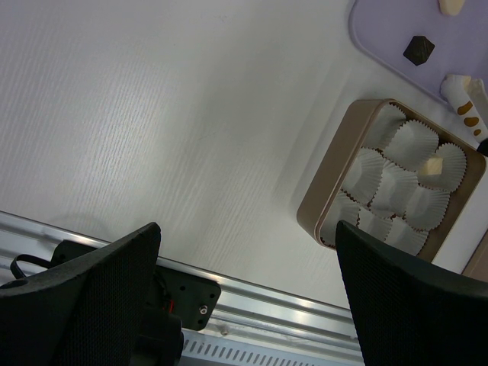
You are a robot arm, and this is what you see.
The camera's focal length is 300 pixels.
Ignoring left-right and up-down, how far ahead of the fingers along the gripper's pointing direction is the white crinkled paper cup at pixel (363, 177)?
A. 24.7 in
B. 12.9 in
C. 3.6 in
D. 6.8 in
D.
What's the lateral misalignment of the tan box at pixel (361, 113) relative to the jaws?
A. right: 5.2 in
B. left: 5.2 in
A.
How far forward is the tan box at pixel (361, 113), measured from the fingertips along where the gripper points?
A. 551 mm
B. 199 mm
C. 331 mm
B.
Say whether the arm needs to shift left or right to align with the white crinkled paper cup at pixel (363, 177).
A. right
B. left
A.
